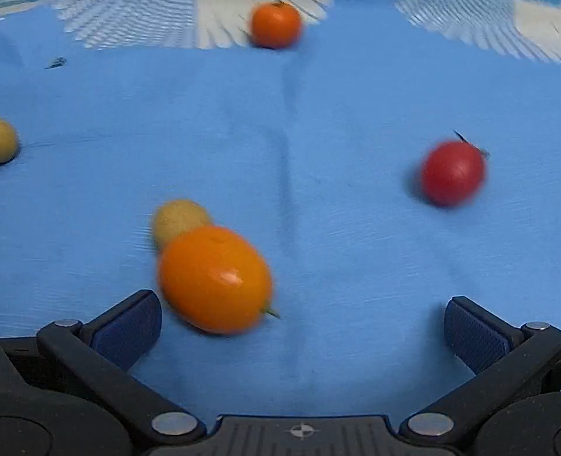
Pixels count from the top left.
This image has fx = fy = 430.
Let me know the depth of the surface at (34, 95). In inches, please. Roughly 9.8 in from the viewpoint.
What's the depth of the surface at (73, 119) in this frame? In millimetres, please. 229 mm from the camera.
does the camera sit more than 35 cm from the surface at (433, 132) No
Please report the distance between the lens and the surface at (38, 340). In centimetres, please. Looks like 8.4 cm.
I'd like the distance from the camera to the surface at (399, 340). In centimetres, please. Around 14.1 cm.
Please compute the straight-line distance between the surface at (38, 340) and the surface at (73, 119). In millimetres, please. Estimated: 182 mm.
